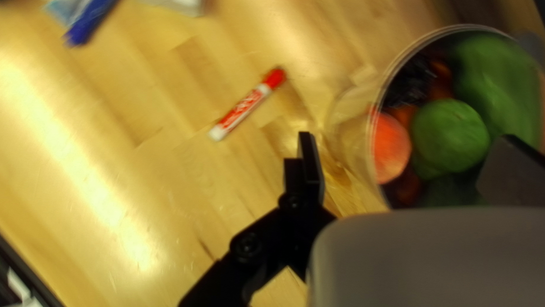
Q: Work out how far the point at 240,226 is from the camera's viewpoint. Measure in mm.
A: Its depth is about 399 millimeters.
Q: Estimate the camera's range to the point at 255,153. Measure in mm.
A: Somewhere near 390 millimeters.
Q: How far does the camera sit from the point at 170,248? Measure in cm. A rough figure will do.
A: Around 39 centimeters.
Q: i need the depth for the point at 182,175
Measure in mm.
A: Depth: 378 millimeters.
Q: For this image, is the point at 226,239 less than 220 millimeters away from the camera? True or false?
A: False
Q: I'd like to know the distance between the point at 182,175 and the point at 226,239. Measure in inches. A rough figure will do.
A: That's roughly 4 inches.
